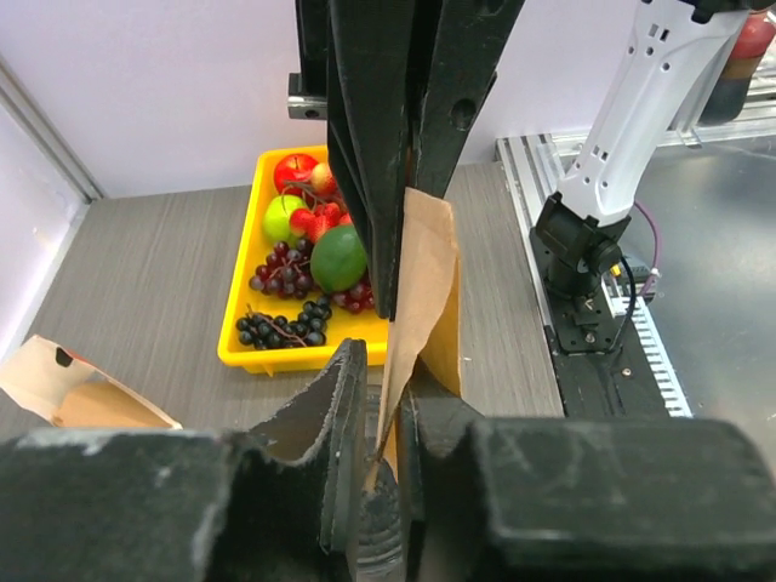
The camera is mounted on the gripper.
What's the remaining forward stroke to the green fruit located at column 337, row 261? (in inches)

11.9 inches

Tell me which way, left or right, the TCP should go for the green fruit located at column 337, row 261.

left

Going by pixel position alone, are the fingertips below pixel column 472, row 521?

no

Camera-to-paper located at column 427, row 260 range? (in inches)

4.7 inches

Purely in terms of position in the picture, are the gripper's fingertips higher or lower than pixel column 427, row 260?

lower

